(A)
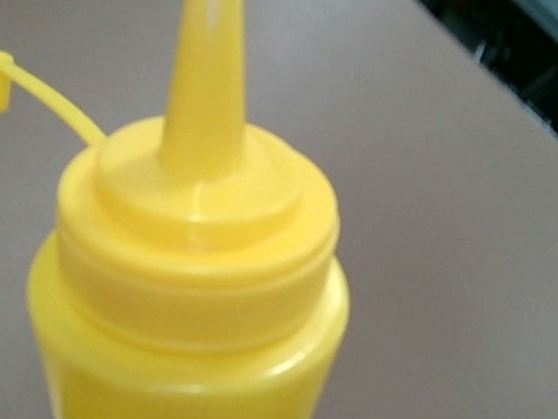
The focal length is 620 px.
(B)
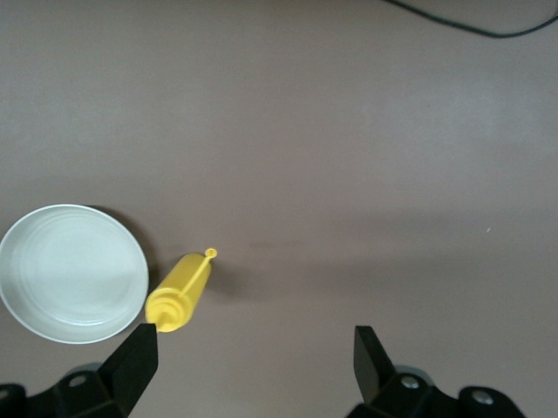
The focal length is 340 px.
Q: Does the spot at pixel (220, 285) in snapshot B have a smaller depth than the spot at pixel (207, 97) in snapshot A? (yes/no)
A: no
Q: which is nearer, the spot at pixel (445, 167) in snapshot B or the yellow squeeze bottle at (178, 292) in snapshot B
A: the yellow squeeze bottle at (178, 292) in snapshot B
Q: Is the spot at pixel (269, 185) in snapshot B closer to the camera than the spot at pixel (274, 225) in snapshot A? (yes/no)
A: no
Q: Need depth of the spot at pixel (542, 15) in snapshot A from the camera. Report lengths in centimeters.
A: about 137.3 centimeters
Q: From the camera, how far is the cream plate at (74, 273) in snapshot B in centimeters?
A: about 47.0 centimeters
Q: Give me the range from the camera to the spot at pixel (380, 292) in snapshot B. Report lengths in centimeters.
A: about 50.6 centimeters
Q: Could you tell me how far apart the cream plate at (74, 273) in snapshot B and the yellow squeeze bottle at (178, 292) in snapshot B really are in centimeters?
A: about 21.8 centimeters
